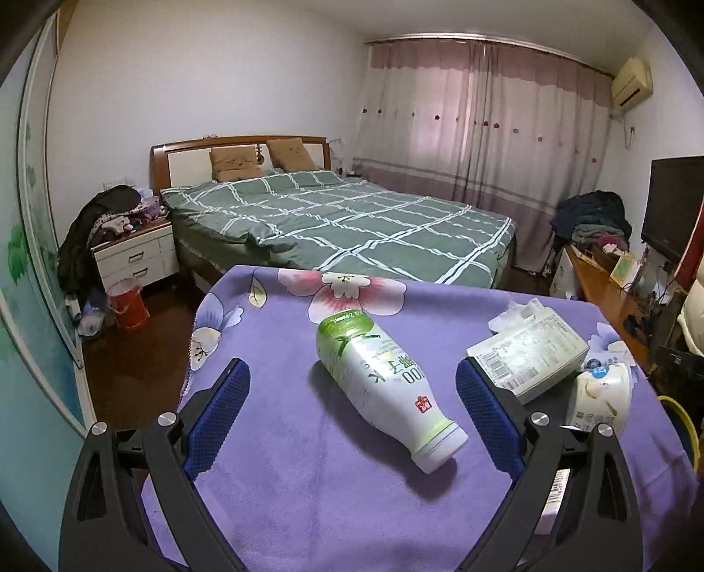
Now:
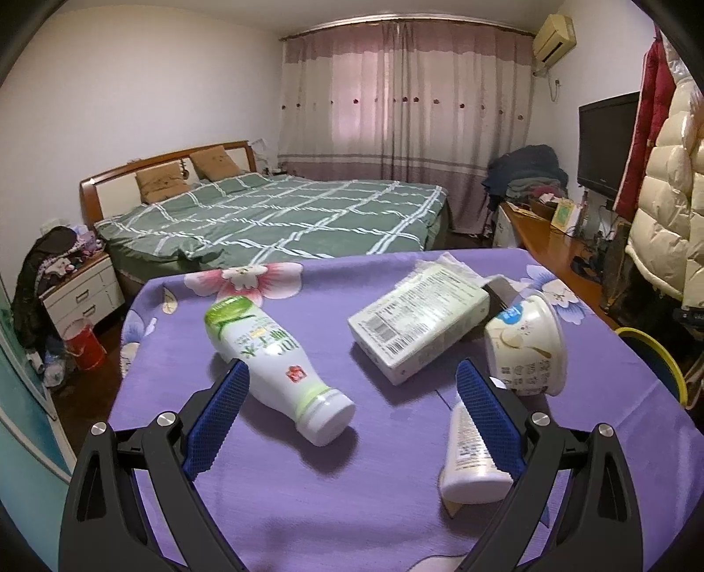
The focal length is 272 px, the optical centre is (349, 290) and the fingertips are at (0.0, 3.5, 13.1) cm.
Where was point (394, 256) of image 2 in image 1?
[490, 292]
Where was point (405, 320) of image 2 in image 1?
[517, 360]
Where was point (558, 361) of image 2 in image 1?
[621, 421]
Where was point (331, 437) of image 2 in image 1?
[438, 466]
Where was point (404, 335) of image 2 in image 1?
[516, 375]
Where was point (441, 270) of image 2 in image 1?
[551, 316]
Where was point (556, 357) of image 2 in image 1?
[620, 417]
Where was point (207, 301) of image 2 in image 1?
[301, 302]
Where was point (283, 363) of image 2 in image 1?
[412, 392]
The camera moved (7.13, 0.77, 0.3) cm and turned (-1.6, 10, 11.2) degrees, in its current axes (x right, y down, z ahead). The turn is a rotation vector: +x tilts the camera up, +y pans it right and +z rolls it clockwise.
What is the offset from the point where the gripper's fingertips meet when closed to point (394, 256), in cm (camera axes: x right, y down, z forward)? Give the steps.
Match in image 1: (490, 292)
Lens distortion: too large to triangulate
Depth by eye ≈ 37.4 cm
Right of the camera ≈ 6.4 cm
Down from the camera ≈ -4.7 cm
From the fingertips = (right, down, depth) − fingertips = (6.4, -4.7, 37.4) − (0.0, 3.5, 13.1) = (6.4, -8.2, 24.3) cm
Would closing now pinch that exact spot? no
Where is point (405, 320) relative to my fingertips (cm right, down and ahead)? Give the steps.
Match in image 1: (517, 360)
Lens distortion: too large to triangulate
Depth by eye ≈ 22.9 cm
Right of the camera = (x − centre x) × depth ÷ focal length = (405 − 349) × 22.9 ÷ 272 = 4.7 cm
Down from the camera = (y − centre y) × depth ÷ focal length = (320 − 290) × 22.9 ÷ 272 = 2.5 cm
From the fingertips = (right, down, depth) − fingertips = (4.7, 2.5, 22.9) − (0.0, 3.5, 13.1) = (4.7, -1.0, 9.8) cm
Would closing now pinch that exact spot? no
